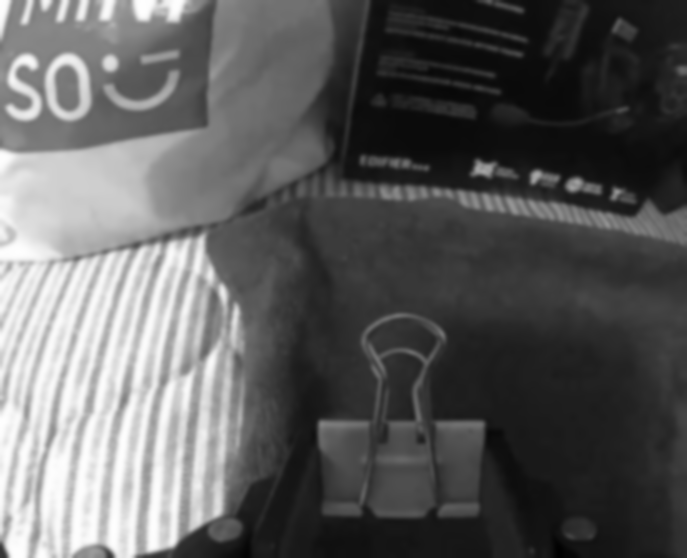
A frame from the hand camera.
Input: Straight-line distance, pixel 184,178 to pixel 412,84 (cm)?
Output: 11.8 centimetres
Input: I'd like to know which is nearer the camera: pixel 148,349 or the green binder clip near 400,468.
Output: the green binder clip near 400,468
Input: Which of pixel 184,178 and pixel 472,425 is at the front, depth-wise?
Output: pixel 472,425
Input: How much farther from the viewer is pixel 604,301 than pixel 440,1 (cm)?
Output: 2.7 centimetres
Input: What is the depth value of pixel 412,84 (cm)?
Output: 21.6 centimetres
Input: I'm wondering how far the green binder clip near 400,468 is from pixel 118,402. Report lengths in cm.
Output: 12.1 centimetres
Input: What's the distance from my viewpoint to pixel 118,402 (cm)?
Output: 16.5 centimetres
